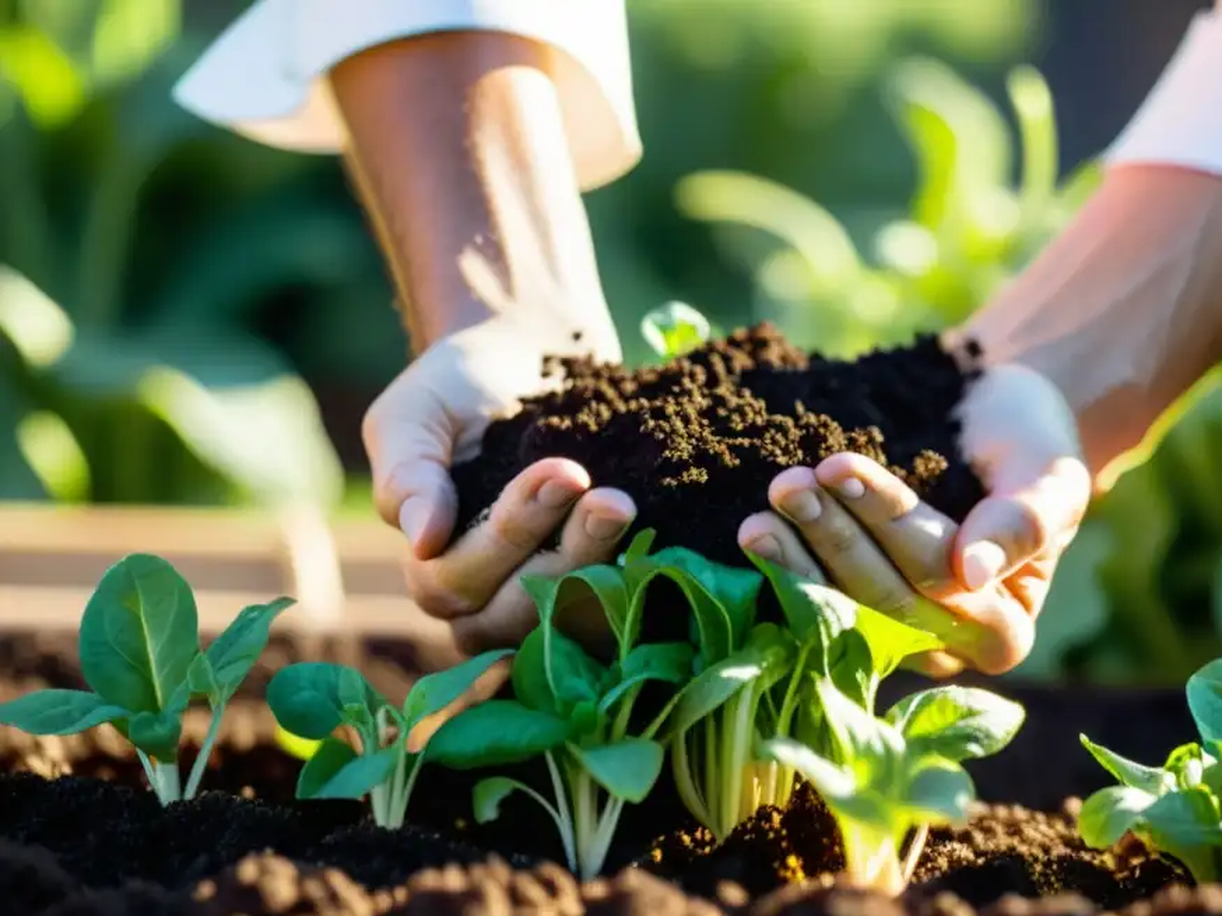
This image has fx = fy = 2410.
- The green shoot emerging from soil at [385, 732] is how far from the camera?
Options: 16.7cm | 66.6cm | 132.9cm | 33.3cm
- 66.6cm
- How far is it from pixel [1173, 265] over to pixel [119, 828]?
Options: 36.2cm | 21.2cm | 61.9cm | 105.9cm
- 36.2cm
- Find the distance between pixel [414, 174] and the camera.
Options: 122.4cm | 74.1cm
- 74.1cm
